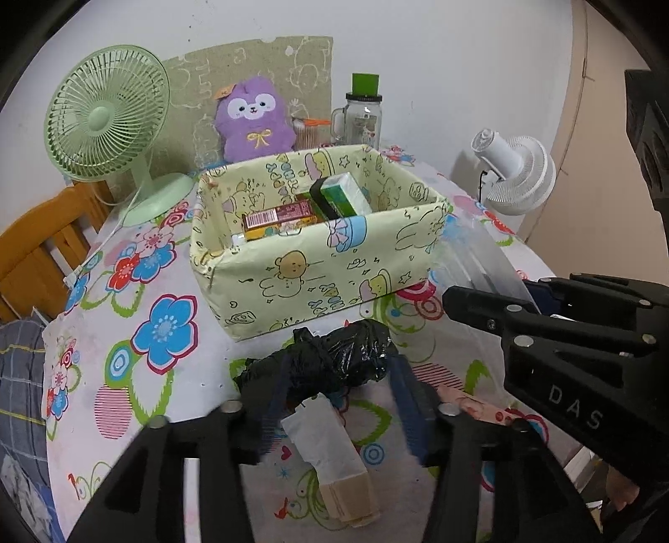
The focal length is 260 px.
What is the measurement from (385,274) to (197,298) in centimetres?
19.0

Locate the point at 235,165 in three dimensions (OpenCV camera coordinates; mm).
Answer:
(-106, -133, 230)

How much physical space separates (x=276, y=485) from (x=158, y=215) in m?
0.44

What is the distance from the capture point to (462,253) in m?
0.13

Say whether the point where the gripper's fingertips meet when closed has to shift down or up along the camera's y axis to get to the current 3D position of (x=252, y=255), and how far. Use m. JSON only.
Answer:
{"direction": "up", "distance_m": 0.056}

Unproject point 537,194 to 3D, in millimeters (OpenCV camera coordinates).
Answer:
(556, -272, 515)

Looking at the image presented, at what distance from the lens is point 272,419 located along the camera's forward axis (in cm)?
7.9

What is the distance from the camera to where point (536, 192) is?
1.683 ft

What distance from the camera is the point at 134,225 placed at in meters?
0.34

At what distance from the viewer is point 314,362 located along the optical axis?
0.563ft

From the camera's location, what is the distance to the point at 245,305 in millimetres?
168

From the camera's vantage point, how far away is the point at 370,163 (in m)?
0.27

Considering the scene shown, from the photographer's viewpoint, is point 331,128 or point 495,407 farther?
point 331,128

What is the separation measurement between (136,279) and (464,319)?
1.157 ft

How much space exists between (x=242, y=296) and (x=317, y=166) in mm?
182

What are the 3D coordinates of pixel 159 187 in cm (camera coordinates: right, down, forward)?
(-34.6, -20.4, 38.0)

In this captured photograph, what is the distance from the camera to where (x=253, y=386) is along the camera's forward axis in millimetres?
90

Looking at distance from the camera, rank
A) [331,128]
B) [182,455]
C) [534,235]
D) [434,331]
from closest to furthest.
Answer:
[182,455] < [434,331] < [331,128] < [534,235]

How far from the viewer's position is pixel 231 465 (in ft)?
0.17

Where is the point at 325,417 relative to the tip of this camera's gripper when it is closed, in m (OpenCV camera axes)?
(-0.008, 0.048, 0.025)

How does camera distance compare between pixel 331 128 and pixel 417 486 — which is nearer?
pixel 417 486

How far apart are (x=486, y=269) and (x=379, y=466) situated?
146mm

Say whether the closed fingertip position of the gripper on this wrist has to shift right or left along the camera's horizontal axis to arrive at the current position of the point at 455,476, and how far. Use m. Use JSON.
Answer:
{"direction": "right", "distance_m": 0.030}

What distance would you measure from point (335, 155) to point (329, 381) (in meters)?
0.24

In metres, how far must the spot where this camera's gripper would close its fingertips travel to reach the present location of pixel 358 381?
0.06

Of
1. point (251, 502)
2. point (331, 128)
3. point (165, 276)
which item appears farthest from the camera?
point (331, 128)

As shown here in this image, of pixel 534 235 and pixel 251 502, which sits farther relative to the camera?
pixel 534 235
